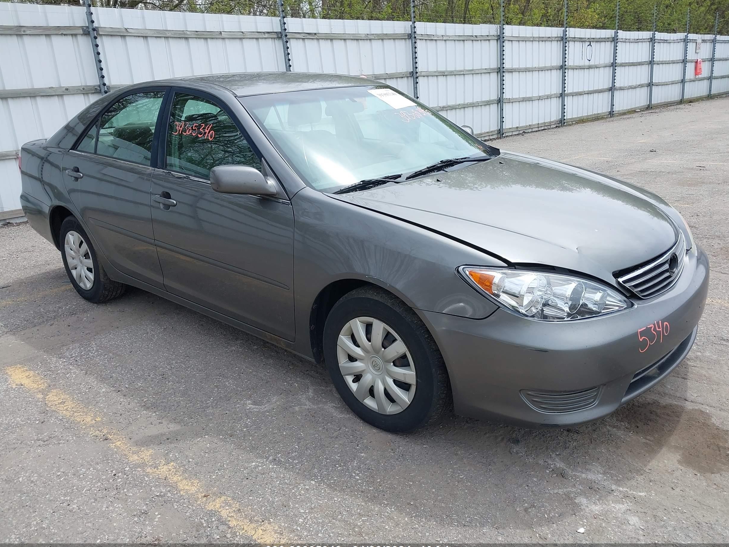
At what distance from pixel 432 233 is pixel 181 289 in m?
1.87

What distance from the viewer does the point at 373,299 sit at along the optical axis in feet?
8.96

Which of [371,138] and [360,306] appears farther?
[371,138]

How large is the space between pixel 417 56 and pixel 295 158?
34.3 feet

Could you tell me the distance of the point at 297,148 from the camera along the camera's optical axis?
3249 mm

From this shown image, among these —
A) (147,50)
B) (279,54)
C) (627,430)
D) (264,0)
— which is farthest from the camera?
(264,0)

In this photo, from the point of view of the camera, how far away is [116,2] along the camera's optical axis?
15068 mm

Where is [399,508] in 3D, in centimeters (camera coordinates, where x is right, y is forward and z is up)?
(14, 244, -92)

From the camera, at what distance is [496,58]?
1470 centimetres

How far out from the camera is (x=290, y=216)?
303 cm

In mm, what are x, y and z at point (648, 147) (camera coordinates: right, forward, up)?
(5534, 12129, 2464)

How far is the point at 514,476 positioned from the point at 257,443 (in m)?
1.17

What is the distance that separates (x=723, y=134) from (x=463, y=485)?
1386cm

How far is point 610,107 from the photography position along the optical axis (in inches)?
782

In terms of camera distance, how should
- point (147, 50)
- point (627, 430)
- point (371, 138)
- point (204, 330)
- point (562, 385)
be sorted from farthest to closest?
point (147, 50) > point (204, 330) > point (371, 138) > point (627, 430) > point (562, 385)

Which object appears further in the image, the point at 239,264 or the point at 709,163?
the point at 709,163

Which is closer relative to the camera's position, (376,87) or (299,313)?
(299,313)

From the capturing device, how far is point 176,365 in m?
3.79

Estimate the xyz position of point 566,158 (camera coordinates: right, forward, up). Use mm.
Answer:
(3608, 11139, 2057)

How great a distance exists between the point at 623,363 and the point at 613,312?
204 millimetres

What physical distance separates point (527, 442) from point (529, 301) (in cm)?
80

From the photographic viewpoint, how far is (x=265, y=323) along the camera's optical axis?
3.33m

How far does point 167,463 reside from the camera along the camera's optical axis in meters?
2.82
